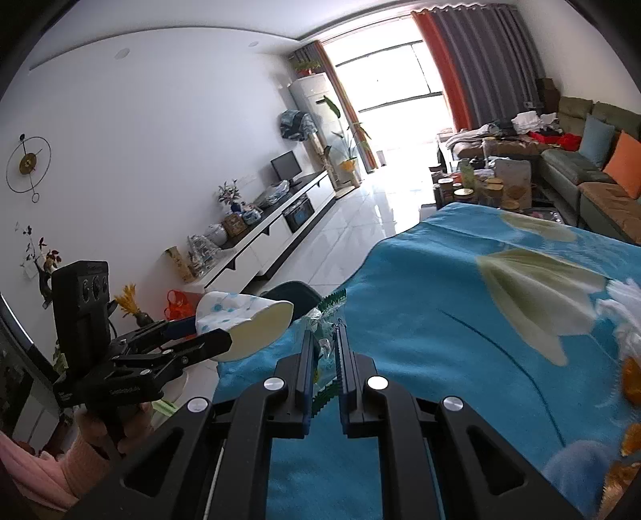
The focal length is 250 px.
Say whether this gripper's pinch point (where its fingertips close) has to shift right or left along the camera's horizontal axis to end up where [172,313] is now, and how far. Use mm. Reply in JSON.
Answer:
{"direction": "left", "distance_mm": 975}

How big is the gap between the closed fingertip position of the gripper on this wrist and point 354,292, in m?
0.15

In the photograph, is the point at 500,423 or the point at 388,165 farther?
the point at 388,165

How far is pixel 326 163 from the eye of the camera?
9.696 feet

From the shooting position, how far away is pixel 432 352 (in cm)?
17.8

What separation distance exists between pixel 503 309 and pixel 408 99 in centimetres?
399.1

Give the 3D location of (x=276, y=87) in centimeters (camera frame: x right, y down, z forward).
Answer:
(-61.9, -250.2, 249.1)

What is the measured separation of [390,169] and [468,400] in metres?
3.67

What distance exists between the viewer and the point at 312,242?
224.4 cm

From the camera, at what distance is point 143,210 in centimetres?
134.8

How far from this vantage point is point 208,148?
178.2 cm

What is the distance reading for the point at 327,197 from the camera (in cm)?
277.9

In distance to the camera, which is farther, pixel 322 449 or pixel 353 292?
pixel 353 292

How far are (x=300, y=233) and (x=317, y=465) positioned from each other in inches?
87.62

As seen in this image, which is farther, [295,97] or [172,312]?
[295,97]

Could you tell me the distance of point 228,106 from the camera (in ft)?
6.30

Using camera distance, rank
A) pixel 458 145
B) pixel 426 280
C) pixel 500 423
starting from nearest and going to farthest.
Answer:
1. pixel 500 423
2. pixel 426 280
3. pixel 458 145

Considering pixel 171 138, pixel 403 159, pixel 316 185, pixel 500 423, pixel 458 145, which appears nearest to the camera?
pixel 500 423

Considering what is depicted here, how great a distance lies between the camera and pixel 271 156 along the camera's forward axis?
247.1cm

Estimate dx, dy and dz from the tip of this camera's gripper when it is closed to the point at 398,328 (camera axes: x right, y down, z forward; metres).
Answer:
(0.067, 0.010, 0.083)

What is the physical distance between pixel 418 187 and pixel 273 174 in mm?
1589

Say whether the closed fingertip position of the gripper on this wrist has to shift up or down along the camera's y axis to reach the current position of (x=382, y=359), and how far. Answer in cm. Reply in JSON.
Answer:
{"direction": "down", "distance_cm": 3.1}

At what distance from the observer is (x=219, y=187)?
6.243ft

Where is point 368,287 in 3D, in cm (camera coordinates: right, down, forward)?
(5.0, 1.2, 27.0)

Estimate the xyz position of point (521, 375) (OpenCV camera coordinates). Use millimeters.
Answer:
(147, 73, 127)

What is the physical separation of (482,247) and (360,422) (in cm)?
26.4

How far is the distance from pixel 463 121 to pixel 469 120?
91mm
